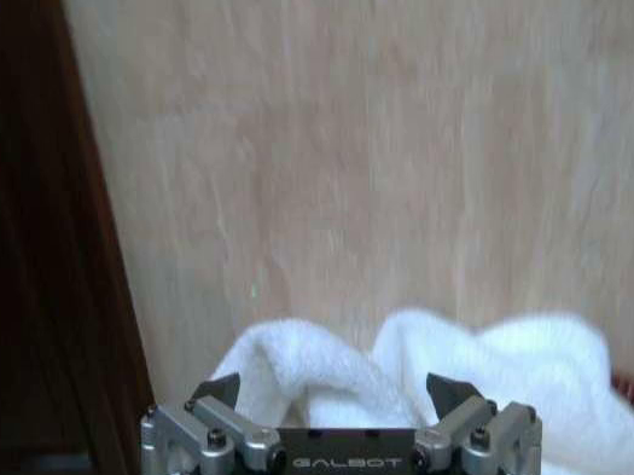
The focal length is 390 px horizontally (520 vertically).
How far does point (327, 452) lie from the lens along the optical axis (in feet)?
0.43

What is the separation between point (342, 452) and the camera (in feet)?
0.43

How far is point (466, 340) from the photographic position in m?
0.33

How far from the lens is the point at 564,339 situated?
1.076 feet

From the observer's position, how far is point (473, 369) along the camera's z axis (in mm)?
323

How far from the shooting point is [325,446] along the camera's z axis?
0.14 metres
